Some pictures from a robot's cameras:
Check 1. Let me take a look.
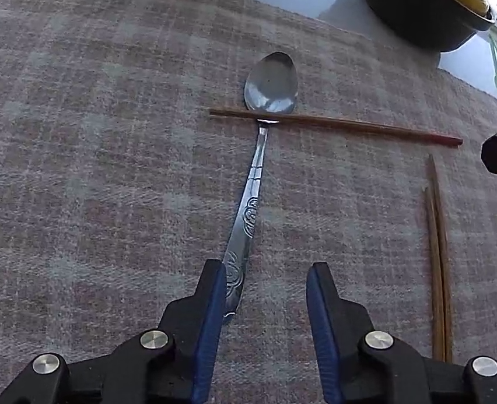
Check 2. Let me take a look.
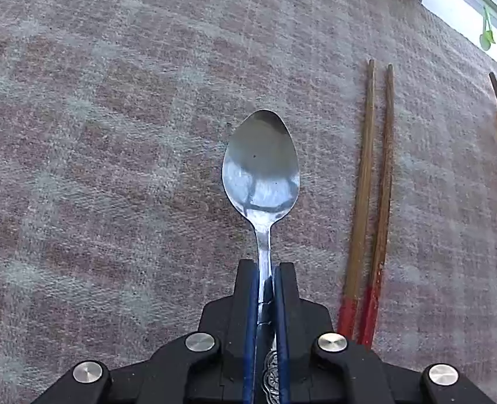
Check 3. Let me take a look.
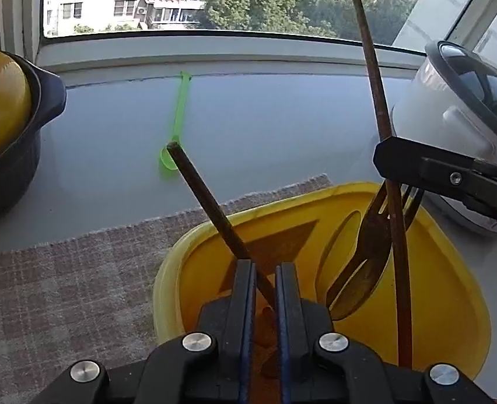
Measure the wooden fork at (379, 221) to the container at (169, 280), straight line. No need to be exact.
About 4 inches.
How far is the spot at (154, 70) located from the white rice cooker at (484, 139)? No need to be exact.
About 15 inches.
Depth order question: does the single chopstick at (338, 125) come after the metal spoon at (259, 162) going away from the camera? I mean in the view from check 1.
Yes.
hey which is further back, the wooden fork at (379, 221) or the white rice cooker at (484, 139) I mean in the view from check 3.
The white rice cooker.
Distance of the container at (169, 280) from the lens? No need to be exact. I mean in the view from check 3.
About 5 inches.
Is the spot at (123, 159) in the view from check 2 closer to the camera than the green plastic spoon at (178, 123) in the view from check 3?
Yes.
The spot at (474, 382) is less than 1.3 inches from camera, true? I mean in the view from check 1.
No.
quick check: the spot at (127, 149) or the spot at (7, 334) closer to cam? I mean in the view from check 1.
The spot at (7, 334).
